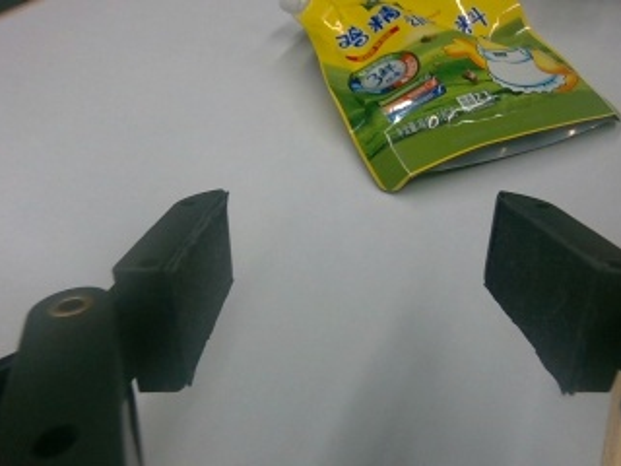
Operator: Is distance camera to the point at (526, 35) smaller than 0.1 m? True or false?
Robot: false
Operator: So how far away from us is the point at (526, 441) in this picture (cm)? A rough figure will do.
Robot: The depth is 13 cm.
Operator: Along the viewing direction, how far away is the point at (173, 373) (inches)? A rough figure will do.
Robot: The point at (173, 373) sits about 3 in away.
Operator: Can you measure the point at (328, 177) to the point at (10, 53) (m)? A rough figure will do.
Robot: 0.30 m
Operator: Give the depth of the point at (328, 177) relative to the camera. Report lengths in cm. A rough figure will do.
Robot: Its depth is about 22 cm.
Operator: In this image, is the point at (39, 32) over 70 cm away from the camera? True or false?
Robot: false
